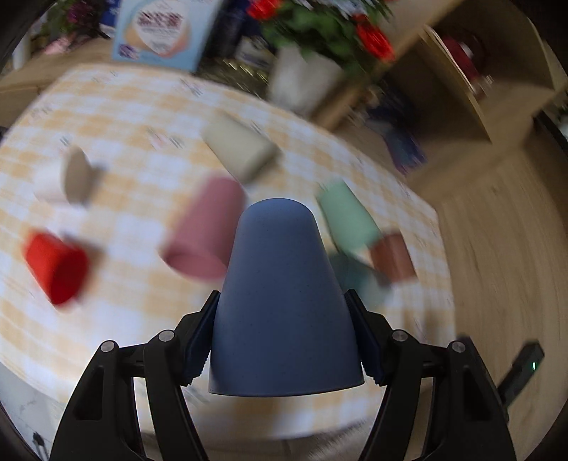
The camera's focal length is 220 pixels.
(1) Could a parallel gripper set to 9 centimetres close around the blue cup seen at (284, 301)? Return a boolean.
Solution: true
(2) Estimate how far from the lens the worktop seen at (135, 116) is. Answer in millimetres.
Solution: 262 millimetres
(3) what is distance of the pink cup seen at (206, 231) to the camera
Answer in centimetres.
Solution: 18.4 centimetres
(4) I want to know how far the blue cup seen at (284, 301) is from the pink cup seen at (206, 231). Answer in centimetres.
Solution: 12.9 centimetres
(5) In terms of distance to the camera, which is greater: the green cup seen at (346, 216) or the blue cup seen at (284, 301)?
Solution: the green cup
